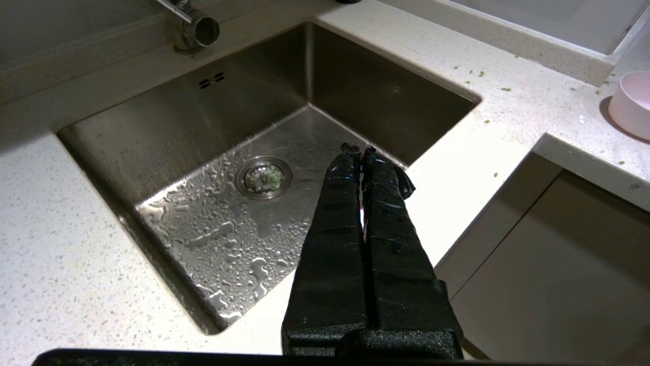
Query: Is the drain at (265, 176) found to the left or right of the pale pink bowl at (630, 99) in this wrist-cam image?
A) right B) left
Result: B)
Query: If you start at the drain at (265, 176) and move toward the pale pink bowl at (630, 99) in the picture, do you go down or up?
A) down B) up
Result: B)
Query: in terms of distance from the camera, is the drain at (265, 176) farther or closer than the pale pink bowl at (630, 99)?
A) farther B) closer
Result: A)
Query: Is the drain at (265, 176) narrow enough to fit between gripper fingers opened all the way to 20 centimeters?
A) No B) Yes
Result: B)
